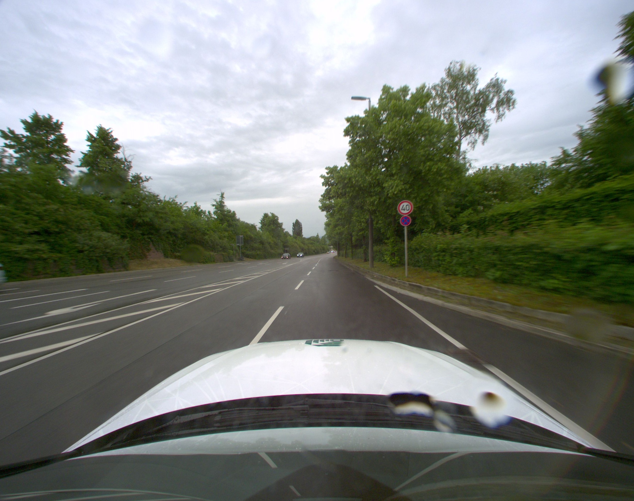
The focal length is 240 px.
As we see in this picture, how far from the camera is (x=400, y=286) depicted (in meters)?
8.96

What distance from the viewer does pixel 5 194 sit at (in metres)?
13.2

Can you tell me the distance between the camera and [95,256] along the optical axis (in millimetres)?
16067

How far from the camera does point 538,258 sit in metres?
4.95

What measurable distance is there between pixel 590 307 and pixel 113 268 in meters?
24.0

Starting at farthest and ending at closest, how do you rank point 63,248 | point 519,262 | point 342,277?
point 63,248, point 342,277, point 519,262

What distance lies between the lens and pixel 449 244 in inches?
330

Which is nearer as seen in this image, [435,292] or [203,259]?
[435,292]

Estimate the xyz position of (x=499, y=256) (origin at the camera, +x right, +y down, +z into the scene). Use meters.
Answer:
(4.57, 0.18, 6.08)

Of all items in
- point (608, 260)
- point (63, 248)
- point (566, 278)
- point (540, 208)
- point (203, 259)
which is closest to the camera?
point (608, 260)

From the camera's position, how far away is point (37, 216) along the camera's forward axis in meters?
14.3

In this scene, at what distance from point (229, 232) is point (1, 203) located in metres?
28.6

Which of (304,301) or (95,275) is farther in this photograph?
(95,275)

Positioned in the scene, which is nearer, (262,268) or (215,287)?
(215,287)

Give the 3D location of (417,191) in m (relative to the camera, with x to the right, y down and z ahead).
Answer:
(4.43, -2.62, 10.95)

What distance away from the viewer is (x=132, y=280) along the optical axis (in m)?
13.6

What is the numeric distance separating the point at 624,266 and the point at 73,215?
987 inches

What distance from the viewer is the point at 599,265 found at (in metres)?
3.90

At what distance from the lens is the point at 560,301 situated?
4396mm

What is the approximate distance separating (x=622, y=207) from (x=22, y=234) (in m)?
25.3

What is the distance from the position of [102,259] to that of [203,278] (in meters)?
9.08

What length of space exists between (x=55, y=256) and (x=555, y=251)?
22.4 metres

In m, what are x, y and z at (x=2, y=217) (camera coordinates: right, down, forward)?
(-16.92, -1.65, 12.59)
